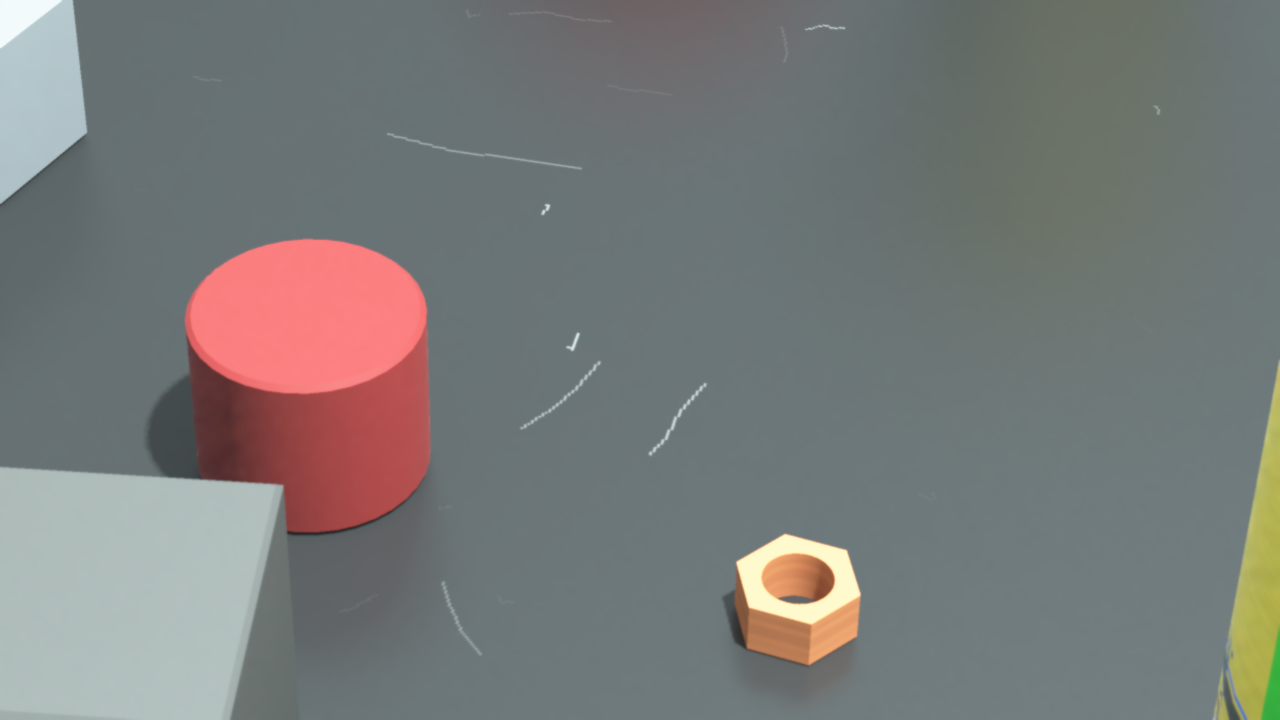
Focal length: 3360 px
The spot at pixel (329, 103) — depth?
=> approximately 57.8 centimetres
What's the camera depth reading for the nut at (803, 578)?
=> approximately 48.5 centimetres
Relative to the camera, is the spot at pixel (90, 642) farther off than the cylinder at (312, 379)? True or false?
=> false
